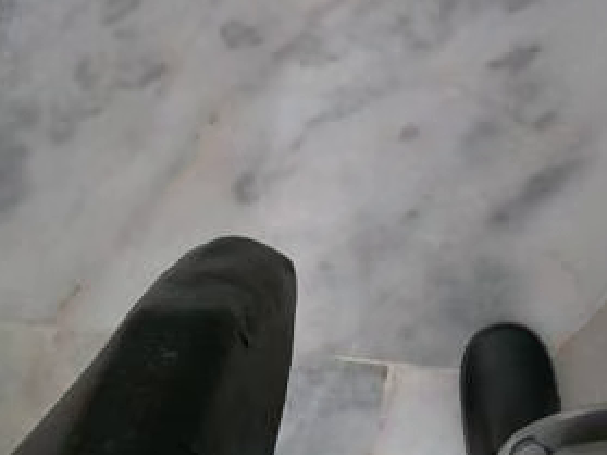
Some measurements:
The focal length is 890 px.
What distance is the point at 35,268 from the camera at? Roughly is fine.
approximately 70 cm
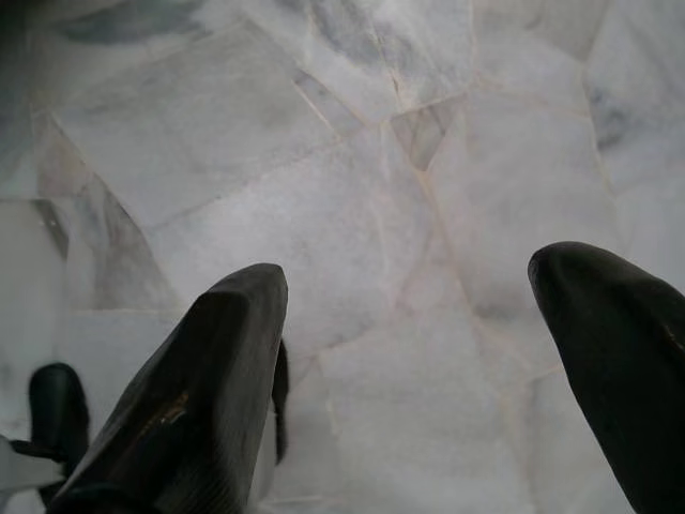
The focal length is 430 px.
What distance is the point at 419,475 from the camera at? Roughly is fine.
approximately 65 cm
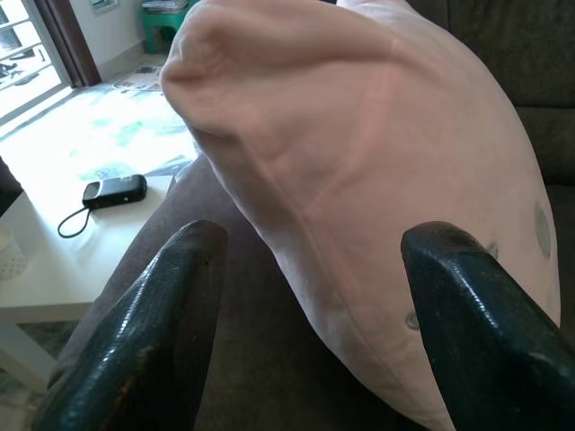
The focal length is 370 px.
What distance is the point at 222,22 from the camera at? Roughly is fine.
approximately 18 cm
